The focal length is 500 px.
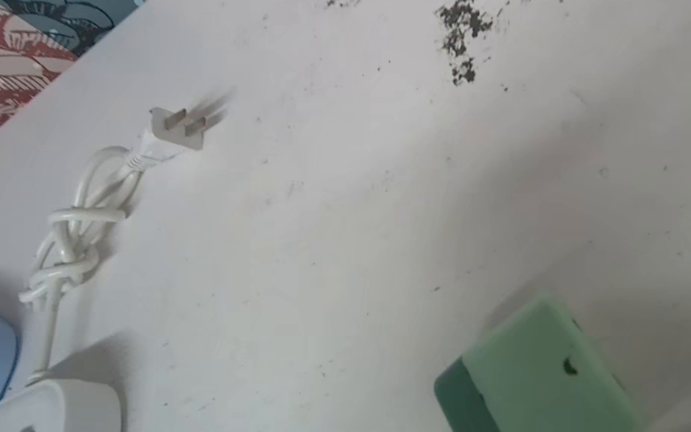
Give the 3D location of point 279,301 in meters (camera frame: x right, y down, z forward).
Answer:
(-0.026, 0.035, 0.236)

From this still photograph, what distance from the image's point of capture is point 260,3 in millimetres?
330

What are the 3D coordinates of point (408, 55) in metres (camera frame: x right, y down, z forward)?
(0.032, -0.072, 0.235)

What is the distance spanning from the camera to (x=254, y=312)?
0.244m

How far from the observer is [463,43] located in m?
0.217

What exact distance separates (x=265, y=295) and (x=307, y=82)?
10.7cm

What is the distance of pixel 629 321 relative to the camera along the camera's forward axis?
143mm

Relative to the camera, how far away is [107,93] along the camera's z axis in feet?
1.367

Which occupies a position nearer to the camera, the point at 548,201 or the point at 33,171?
the point at 548,201

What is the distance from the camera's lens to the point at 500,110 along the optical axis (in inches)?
7.65

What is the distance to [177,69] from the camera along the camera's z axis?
366 millimetres

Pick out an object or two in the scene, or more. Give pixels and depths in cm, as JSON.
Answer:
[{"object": "green plug", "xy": [536, 408], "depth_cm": 13.0}]

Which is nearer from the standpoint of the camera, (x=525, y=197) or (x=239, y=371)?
(x=525, y=197)

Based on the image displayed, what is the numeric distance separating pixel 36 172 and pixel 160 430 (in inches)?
10.65

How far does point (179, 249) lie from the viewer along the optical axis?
29.5 centimetres

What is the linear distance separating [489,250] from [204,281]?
0.503 ft

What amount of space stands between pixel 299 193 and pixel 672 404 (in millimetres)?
175
